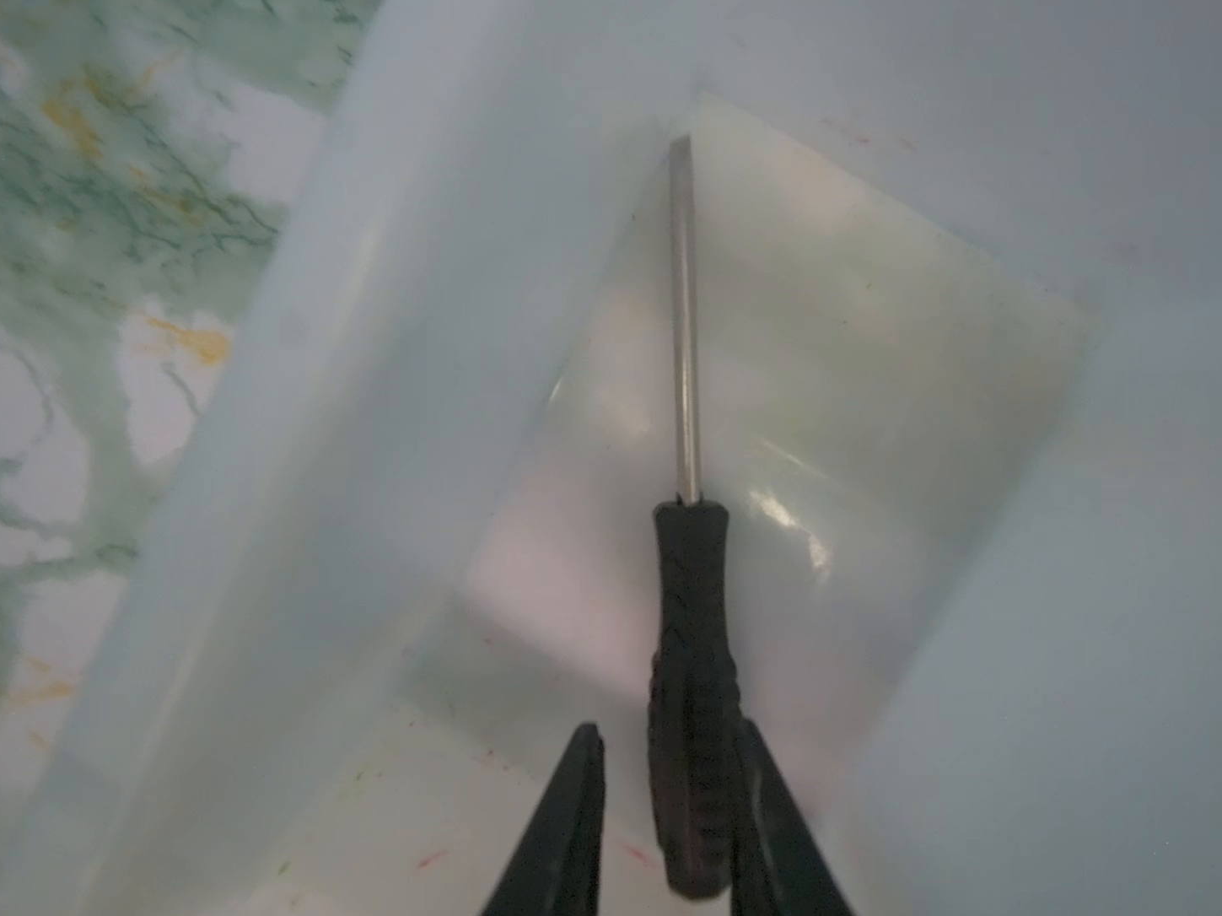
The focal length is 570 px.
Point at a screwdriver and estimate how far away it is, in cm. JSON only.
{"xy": [691, 681], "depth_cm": 11.0}
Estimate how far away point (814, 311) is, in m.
0.122
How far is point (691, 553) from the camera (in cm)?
11.9
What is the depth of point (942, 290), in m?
0.120
